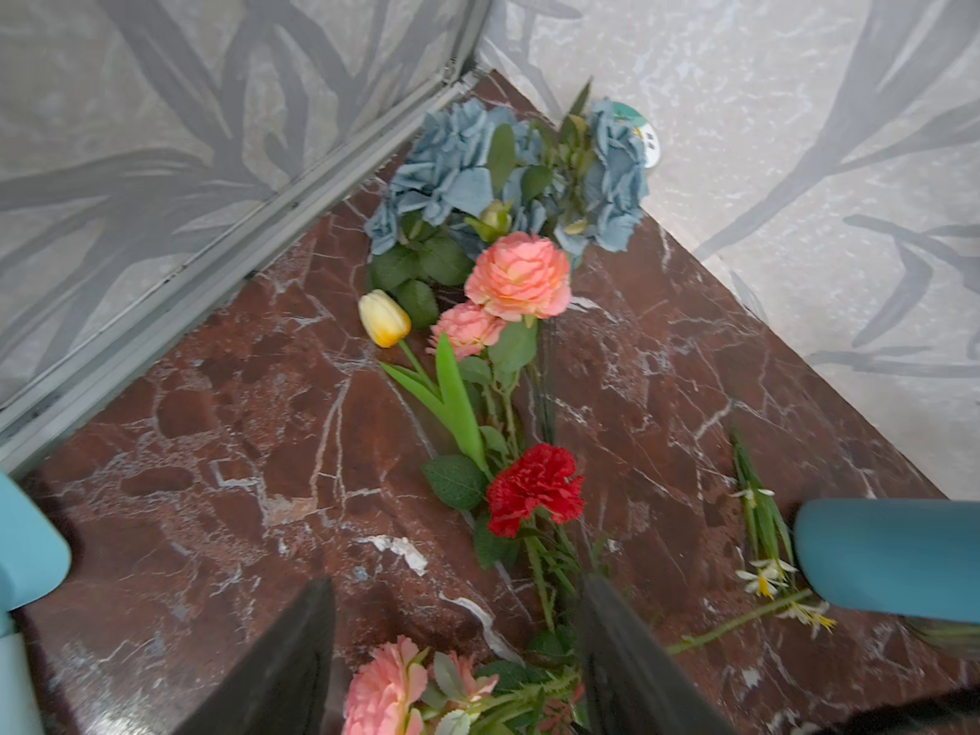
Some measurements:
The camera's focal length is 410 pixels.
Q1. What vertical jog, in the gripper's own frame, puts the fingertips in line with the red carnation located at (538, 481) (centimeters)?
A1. down by 10.3cm

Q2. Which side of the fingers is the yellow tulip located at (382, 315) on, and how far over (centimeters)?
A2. left by 5.8cm

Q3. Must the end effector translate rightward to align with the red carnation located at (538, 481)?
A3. yes

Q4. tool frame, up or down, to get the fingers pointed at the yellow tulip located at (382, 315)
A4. down

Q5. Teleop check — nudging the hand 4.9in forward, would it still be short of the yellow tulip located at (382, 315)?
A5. yes

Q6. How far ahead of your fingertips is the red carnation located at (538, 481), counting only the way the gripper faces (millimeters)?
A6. 153mm

